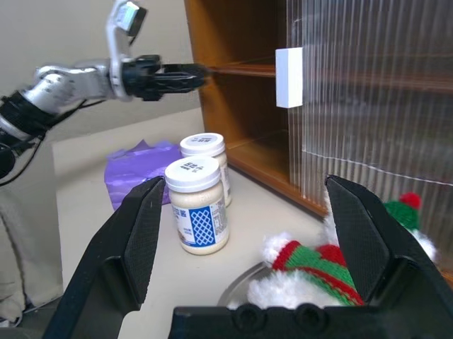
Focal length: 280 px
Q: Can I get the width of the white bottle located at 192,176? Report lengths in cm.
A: I'd put it at 5.2 cm.
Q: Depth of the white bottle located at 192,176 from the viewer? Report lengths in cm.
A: The white bottle located at 192,176 sits about 27.1 cm away.
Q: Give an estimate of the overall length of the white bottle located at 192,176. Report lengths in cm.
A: It comes to about 10.6 cm.
